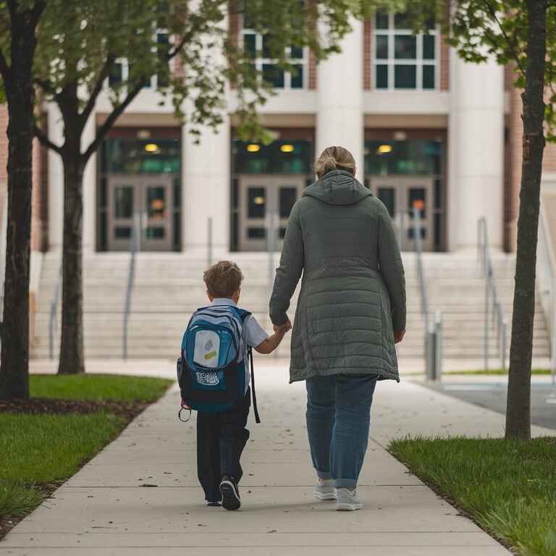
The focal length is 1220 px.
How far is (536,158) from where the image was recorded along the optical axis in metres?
8.83

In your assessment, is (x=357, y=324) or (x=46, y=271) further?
(x=46, y=271)

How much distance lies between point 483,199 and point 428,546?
2922 cm

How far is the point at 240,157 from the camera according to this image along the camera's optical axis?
37469 millimetres

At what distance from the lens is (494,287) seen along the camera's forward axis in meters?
26.7

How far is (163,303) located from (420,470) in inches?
774

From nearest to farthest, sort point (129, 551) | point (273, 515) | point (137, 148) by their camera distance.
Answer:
point (129, 551), point (273, 515), point (137, 148)

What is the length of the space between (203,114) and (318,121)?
16.6m

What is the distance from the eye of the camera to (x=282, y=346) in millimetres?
24203

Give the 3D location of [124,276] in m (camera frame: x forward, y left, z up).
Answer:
(28.61, 3.60, 0.04)

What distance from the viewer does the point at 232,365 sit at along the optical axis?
19.9ft

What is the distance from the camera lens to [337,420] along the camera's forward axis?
20.0 feet

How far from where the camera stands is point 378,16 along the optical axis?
35.8 m

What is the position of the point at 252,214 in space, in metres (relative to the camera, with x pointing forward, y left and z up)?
(37.16, 0.79, 1.94)

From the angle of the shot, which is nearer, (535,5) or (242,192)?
(535,5)

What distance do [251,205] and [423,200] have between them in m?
5.26

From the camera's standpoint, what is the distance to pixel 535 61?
878cm

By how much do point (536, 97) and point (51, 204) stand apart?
1030 inches

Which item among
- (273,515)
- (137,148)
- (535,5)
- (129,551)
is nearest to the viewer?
(129,551)

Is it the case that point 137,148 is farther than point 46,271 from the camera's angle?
Yes

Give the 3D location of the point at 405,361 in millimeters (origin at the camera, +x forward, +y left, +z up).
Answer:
(23594, -2466, -1623)

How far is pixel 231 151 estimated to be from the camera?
37.2 meters

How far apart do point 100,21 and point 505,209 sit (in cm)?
2223
